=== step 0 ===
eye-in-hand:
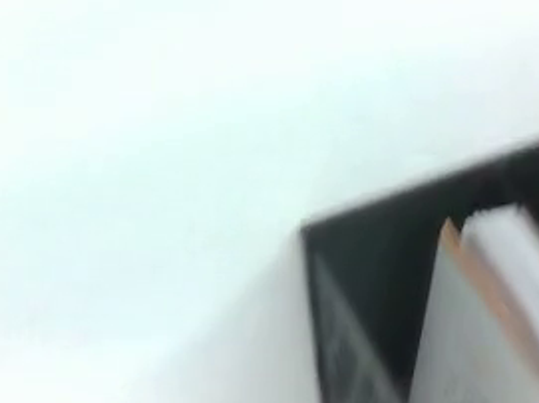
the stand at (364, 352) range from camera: 46.0 centimetres
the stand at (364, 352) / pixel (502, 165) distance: 11.3 centimetres
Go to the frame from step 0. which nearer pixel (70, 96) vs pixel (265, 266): pixel (70, 96)
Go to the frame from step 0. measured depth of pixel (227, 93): 43.8 centimetres
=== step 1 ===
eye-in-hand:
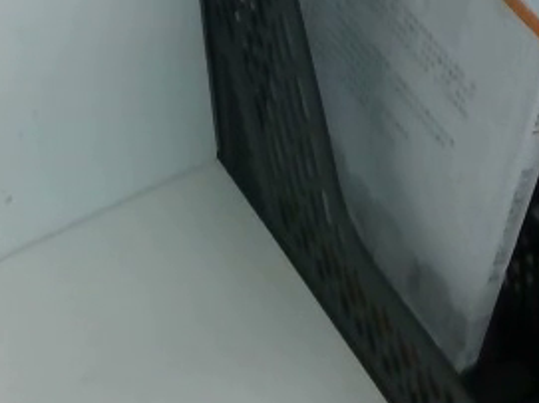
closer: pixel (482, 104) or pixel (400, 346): pixel (482, 104)
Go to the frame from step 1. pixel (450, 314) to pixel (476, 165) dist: 10.9 centimetres
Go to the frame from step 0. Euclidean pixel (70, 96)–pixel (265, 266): 13.8 centimetres
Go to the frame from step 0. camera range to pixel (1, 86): 39.6 centimetres
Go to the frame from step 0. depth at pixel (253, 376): 56.1 centimetres
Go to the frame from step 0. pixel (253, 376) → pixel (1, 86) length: 22.0 centimetres
